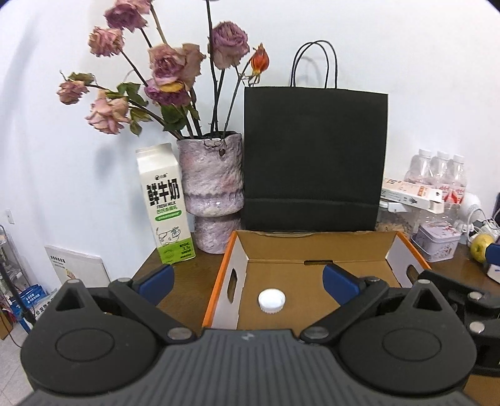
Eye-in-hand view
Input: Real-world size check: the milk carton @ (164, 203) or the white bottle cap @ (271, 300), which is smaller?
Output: The white bottle cap
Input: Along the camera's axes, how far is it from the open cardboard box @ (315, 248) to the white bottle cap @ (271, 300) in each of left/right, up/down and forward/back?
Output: Left 94 millimeters, down 63 millimeters, back 94 millimeters
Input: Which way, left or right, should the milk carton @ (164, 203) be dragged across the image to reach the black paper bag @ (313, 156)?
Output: Right
